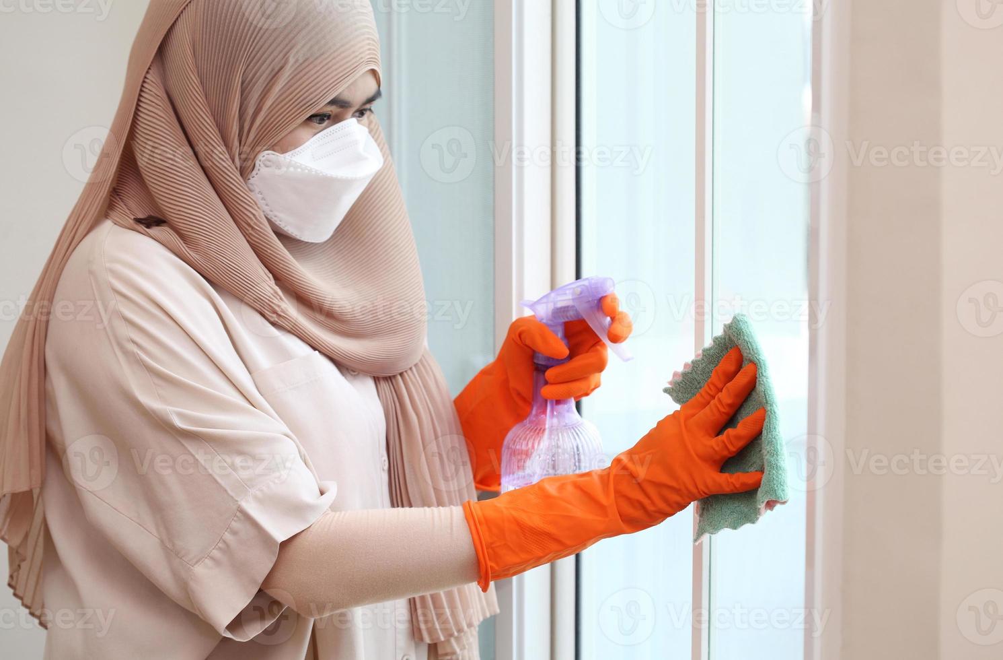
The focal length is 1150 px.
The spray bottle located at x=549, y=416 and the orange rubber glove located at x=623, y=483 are 15.0 centimeters apart.
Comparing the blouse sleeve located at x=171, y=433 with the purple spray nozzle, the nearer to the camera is the blouse sleeve.
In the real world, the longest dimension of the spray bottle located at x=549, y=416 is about 19.1 centimeters.
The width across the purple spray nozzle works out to 7.9 centimeters.
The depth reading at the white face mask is 101.6 centimeters.
